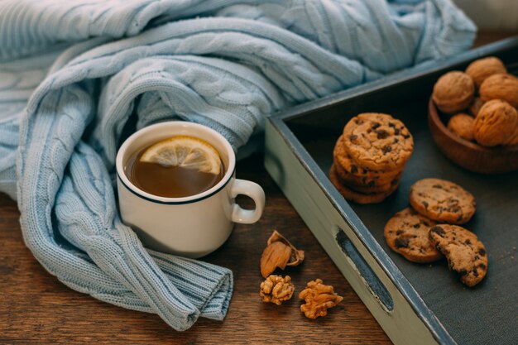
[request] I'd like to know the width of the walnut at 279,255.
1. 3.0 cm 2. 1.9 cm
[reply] 1
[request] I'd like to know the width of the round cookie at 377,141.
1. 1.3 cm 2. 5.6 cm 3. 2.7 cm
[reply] 2
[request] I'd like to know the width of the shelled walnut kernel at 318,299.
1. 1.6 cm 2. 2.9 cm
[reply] 2
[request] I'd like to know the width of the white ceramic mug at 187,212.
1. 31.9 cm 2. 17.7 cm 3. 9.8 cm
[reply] 3
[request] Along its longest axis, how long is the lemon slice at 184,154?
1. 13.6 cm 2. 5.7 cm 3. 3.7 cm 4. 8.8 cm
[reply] 2
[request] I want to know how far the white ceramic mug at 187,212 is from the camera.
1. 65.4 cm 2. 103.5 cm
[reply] 1
